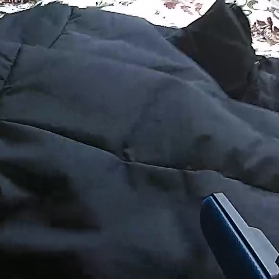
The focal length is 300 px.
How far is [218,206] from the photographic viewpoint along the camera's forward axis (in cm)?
10.9

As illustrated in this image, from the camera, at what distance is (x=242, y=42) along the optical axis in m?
0.30

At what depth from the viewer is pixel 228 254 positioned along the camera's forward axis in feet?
0.32

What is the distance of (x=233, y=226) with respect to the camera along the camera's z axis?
9.7 cm

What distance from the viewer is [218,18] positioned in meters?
0.31

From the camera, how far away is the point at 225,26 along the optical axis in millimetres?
306

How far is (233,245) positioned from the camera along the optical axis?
0.306 feet

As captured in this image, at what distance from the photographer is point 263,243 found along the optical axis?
8.7cm

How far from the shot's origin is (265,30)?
0.66 meters
